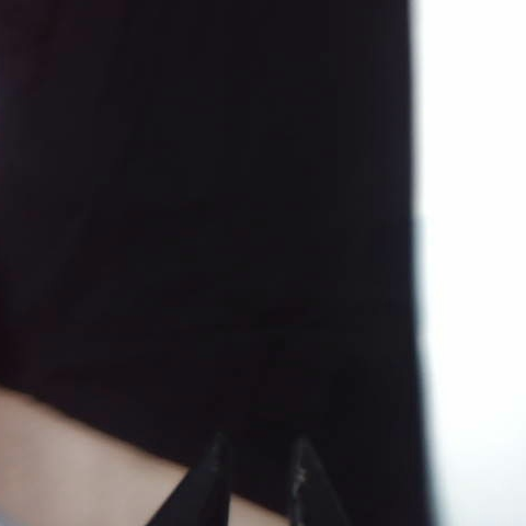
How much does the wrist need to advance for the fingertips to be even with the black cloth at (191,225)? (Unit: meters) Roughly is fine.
0.18 m.
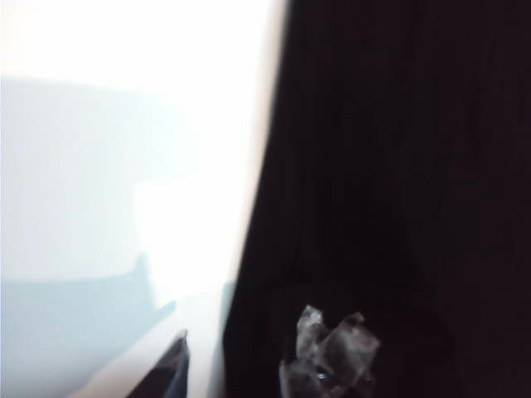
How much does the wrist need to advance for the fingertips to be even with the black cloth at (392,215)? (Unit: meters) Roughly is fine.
0.09 m.
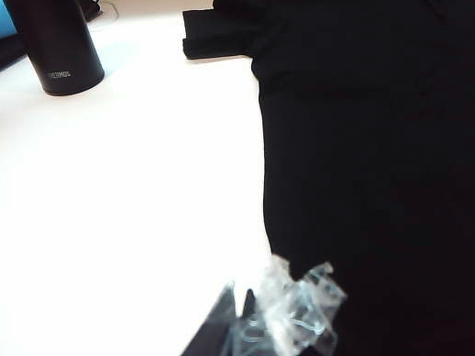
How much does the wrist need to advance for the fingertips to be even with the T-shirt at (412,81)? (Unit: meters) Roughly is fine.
0.30 m.
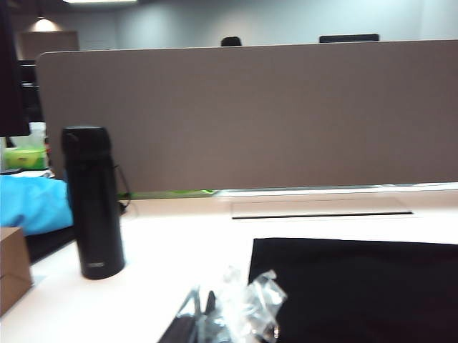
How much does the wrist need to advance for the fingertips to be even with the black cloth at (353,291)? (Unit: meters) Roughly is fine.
0.23 m.
